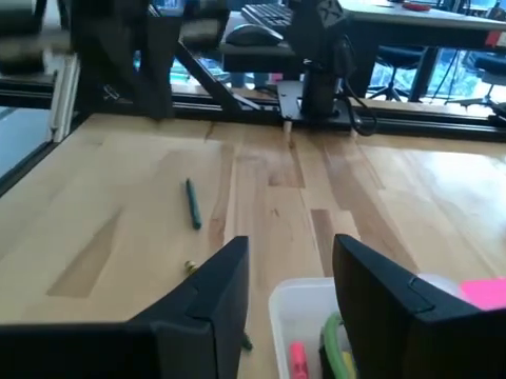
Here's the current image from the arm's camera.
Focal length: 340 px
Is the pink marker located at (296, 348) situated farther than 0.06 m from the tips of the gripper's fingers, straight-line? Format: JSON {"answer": true}
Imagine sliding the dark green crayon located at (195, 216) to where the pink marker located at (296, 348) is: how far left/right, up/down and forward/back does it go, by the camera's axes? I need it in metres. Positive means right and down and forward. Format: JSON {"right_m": 0.085, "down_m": 0.077, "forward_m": -0.114}
